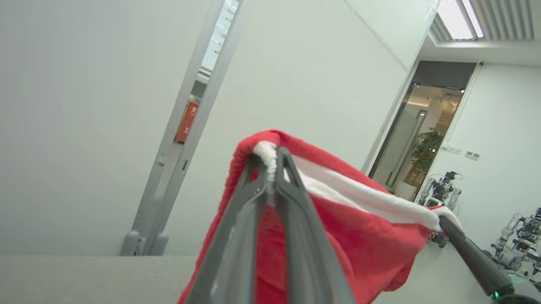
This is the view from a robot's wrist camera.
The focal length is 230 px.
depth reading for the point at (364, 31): 99.5 cm
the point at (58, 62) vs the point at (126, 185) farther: the point at (126, 185)
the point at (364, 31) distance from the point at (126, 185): 110.9 cm
